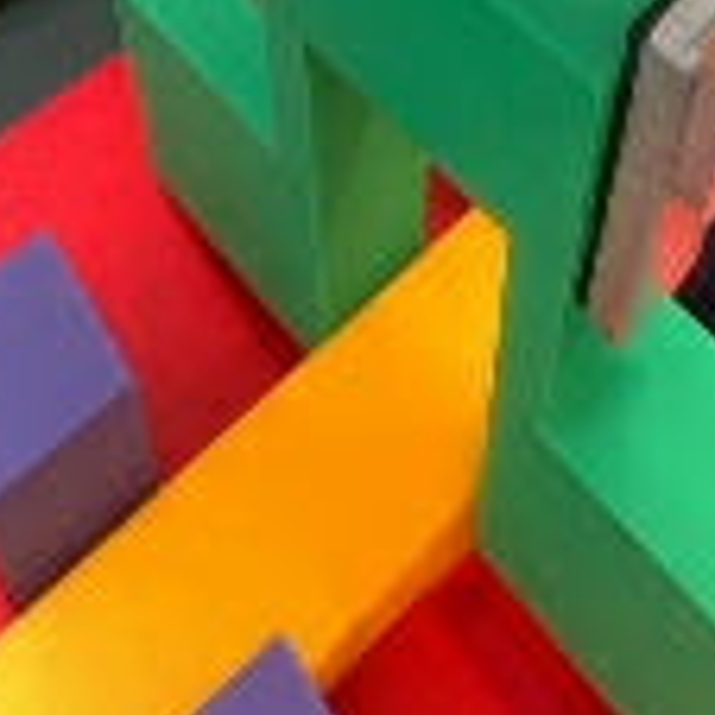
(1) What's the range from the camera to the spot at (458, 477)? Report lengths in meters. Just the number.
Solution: 0.189
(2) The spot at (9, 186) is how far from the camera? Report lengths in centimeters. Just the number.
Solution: 24.7
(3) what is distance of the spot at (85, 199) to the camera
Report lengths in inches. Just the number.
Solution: 9.7
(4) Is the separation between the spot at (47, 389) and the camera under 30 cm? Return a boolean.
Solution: True
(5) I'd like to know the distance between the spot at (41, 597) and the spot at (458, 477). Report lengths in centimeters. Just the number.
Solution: 8.0
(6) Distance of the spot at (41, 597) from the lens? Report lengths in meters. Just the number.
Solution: 0.188
